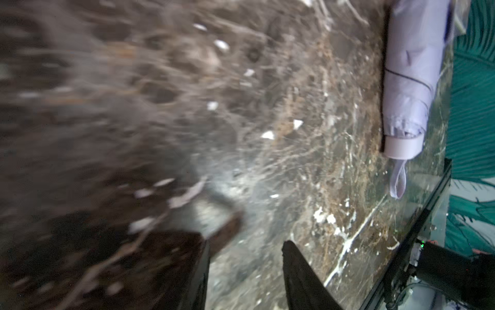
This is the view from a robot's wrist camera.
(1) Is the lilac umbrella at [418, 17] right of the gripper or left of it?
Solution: right
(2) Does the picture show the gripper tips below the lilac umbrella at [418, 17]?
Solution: yes
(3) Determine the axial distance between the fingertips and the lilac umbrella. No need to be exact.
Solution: 13 cm
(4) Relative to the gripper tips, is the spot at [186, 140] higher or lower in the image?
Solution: higher
